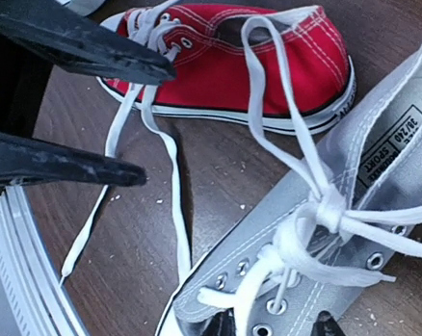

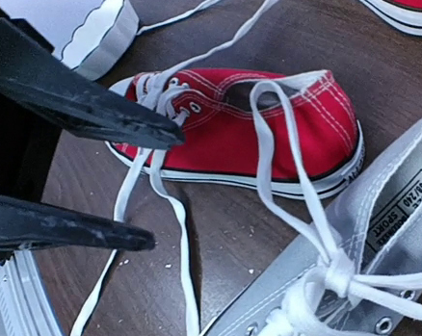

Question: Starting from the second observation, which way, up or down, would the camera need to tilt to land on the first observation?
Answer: down

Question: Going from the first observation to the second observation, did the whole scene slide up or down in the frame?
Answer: down

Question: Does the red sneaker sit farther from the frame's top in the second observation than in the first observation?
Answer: yes

